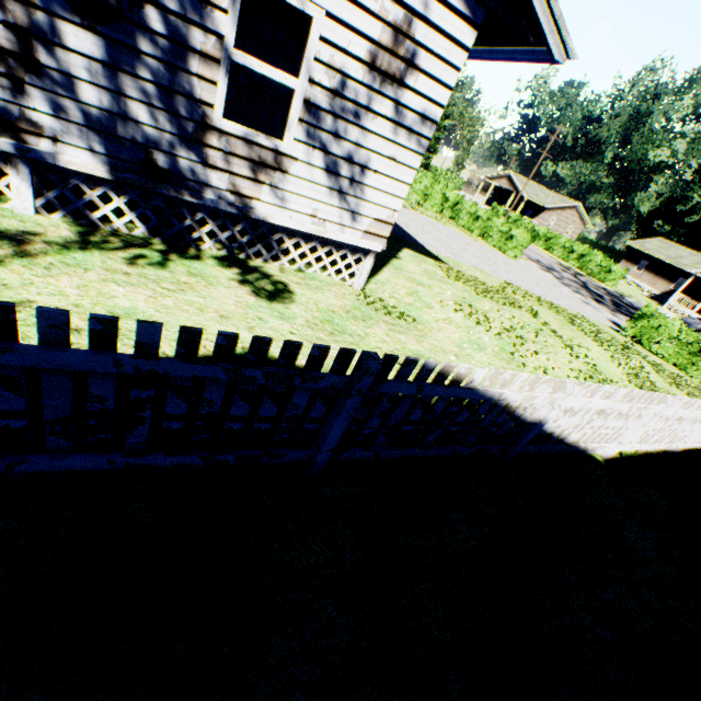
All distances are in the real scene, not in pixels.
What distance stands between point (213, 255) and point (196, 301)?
1.49 m

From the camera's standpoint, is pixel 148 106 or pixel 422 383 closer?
pixel 422 383

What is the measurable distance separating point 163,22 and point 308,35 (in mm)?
8895

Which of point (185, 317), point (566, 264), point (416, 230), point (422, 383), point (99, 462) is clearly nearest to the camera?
point (99, 462)

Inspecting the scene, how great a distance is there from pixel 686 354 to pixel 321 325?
20.7 m

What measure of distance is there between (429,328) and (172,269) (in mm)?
4544

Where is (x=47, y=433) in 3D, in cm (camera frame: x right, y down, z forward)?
(-169, 46, 196)

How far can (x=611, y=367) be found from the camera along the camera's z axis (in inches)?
371

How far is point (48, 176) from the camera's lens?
173 inches

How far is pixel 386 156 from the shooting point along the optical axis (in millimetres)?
5484

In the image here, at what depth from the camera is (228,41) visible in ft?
13.4

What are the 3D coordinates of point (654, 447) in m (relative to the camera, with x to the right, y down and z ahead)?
(5.21, 1.66, 6.01)

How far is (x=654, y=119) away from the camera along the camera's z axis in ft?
228

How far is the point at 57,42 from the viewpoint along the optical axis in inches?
144

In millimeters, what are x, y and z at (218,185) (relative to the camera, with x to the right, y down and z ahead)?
(-1874, -2341, 4977)

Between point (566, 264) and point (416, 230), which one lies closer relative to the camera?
point (416, 230)

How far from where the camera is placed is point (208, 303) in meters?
4.37

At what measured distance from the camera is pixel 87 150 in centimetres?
428

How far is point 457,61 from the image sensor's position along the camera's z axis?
5004 millimetres

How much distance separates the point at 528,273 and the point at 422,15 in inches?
844

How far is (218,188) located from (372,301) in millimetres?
3116

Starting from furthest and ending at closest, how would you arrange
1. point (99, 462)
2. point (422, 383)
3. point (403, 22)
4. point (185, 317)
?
point (403, 22), point (185, 317), point (422, 383), point (99, 462)

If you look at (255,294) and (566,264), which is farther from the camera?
(566,264)
